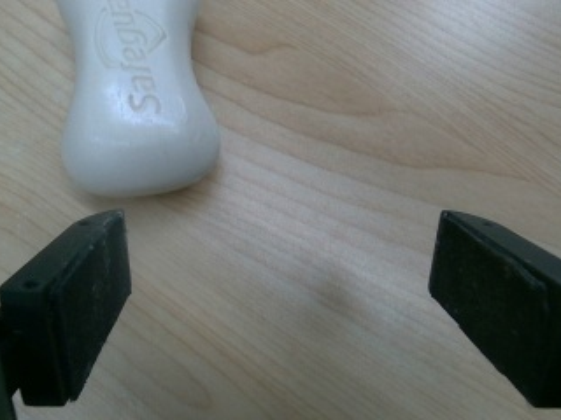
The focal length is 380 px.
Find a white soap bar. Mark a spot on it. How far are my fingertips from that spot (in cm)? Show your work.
Where the fingertips would meet: pixel (280, 231), depth ≈ 11.2 cm
White soap bar: pixel (139, 97), depth ≈ 11.6 cm
Forward = object depth - fingertip depth = 11.6 - 11.2 = 0.4 cm
Right of the fingertips ≈ -4.3 cm
Down from the fingertips ≈ -4.1 cm
Straight-line distance = √(forward² + right² + down²) = √(0.4² + (-4.3)² + (-4.1)²) = 6.0 cm
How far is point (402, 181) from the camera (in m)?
0.146
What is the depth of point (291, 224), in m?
0.140
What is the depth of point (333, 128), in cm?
15.0
